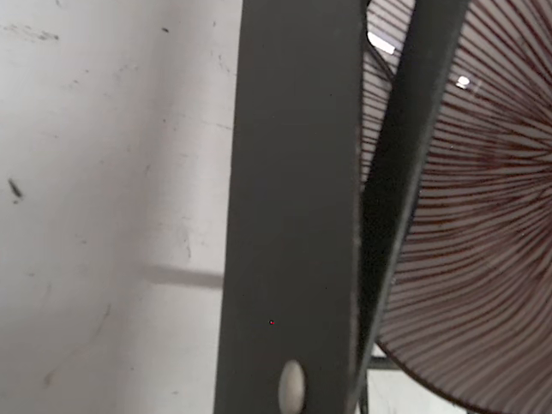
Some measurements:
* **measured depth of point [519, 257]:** 14.4 cm
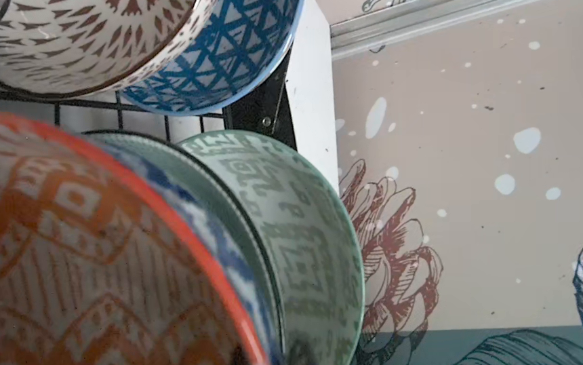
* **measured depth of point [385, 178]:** 66.4 cm
